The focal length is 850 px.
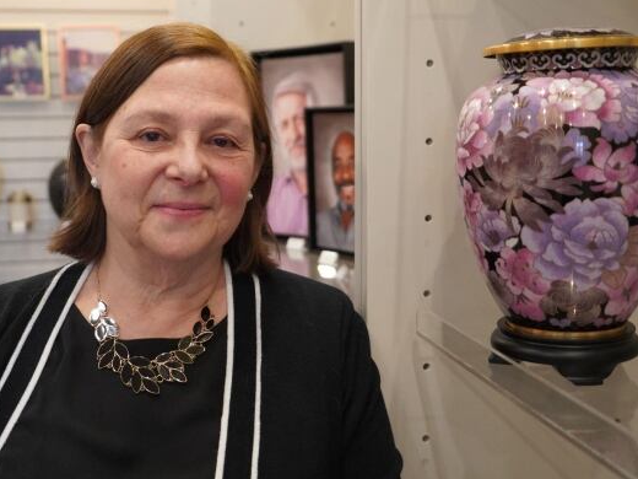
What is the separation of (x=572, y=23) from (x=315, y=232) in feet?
2.30

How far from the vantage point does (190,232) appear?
122 centimetres

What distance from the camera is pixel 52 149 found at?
3.25 m

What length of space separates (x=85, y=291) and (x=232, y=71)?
0.43 meters

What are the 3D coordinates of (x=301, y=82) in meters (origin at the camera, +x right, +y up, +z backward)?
(-0.04, 0.34, -1.84)

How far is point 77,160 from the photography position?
4.61 ft

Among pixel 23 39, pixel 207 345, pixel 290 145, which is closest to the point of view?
pixel 207 345

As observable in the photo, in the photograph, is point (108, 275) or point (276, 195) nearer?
point (108, 275)

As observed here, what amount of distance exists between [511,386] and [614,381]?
0.39 ft

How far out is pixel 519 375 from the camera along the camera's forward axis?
1077mm

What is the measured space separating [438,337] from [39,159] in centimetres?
236

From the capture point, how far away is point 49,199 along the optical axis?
316 cm

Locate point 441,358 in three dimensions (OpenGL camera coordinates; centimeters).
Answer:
(19, -19, -138)

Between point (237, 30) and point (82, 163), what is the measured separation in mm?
756

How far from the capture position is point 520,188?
96cm

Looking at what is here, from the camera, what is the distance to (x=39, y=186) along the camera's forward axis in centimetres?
326

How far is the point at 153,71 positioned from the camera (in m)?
1.22

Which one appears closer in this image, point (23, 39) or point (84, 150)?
point (84, 150)

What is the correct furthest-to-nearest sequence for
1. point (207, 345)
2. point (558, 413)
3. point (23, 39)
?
1. point (23, 39)
2. point (207, 345)
3. point (558, 413)

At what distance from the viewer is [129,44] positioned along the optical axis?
1249 millimetres

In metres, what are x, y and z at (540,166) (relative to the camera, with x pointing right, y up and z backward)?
(0.24, 0.08, -0.94)

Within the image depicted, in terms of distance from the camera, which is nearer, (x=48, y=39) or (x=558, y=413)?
(x=558, y=413)

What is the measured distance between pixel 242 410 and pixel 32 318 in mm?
368
